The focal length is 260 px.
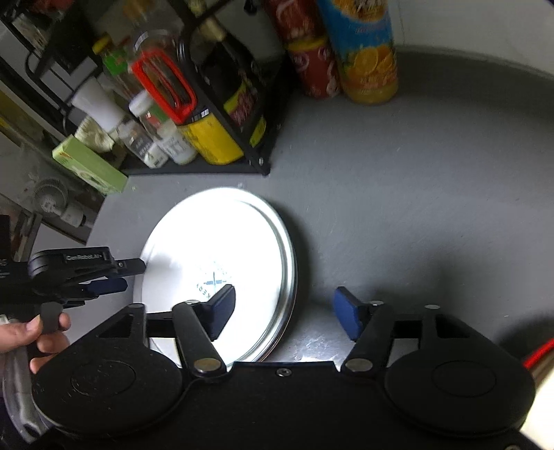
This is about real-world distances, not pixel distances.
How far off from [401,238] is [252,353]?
0.175 meters

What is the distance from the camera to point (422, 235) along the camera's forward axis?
225 mm

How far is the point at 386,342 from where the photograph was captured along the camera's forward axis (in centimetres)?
6.6

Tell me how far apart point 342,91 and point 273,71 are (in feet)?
0.349

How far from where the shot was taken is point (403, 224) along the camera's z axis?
0.777 feet

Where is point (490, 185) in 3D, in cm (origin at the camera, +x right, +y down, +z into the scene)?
(22.4, -4.9, 21.1)

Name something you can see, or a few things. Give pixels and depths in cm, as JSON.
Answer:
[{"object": "orange juice bottle", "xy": [364, 52], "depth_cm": 23.2}, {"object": "red can", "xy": [308, 59], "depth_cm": 28.4}]

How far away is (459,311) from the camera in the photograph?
7.22 inches

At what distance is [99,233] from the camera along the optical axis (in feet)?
1.457

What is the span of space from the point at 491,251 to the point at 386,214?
119 mm

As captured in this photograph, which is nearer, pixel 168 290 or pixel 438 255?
pixel 438 255

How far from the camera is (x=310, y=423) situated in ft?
0.130

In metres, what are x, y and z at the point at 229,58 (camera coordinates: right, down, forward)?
(-0.067, -0.213, 0.262)

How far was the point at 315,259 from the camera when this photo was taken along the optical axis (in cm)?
25.7

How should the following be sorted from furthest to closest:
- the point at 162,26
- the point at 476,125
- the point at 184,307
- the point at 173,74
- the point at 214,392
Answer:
1. the point at 476,125
2. the point at 173,74
3. the point at 162,26
4. the point at 184,307
5. the point at 214,392

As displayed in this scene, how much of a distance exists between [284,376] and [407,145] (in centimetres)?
29.1

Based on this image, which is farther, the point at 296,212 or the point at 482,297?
the point at 296,212

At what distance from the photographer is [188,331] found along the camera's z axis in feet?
0.239
